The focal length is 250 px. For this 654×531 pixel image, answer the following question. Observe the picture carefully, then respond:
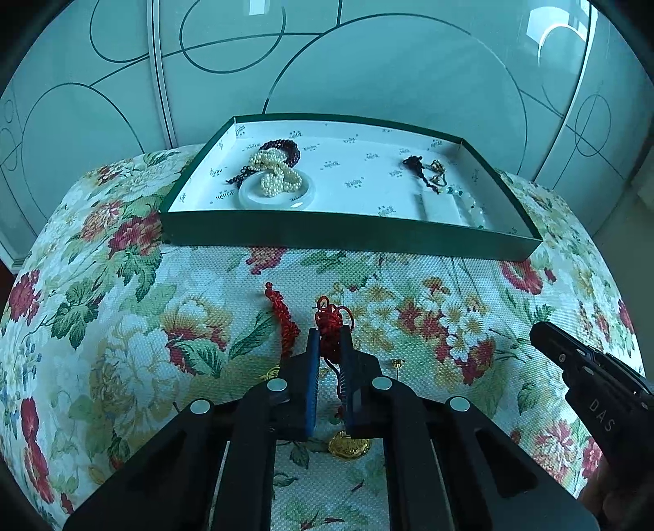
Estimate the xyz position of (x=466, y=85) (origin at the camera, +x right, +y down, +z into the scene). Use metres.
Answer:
(0.210, -0.289, 0.262)

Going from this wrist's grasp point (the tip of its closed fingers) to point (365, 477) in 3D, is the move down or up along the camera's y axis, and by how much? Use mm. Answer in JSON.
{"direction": "down", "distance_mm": 71}

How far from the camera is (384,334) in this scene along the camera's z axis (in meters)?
0.15

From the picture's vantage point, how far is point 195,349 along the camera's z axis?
0.429ft

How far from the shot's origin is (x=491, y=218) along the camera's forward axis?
0.773 ft

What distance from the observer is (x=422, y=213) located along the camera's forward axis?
223 mm

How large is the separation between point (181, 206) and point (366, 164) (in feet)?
0.66

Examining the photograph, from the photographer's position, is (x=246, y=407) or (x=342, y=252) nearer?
(x=246, y=407)

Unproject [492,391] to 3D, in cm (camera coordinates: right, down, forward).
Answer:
(10.8, 7.8, 12.6)

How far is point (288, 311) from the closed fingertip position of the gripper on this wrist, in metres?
0.03

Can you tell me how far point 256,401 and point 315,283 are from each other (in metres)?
0.11

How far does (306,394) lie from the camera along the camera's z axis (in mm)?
70

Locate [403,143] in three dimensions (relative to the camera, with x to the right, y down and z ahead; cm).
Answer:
(10.4, -18.2, 30.9)

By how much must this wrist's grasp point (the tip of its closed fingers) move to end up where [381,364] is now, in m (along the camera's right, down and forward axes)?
(0.030, 0.019, 0.007)

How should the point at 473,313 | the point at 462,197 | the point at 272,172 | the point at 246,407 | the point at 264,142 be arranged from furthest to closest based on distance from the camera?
the point at 264,142
the point at 462,197
the point at 272,172
the point at 473,313
the point at 246,407

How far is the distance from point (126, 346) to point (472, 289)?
259mm

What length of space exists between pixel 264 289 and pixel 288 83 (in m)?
0.30

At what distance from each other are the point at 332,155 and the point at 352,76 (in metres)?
0.14

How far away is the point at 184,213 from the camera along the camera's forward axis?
149mm

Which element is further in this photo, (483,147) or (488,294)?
(483,147)

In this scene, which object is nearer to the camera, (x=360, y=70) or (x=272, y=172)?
(x=272, y=172)

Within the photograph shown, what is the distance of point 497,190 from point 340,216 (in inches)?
8.53

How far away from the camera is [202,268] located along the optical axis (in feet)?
0.55

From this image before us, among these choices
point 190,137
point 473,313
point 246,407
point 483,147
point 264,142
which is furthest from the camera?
point 483,147

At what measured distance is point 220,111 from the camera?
0.29 m

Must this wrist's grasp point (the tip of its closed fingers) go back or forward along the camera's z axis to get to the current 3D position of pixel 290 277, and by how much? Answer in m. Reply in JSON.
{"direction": "forward", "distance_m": 0.038}

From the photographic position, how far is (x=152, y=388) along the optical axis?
0.364 feet
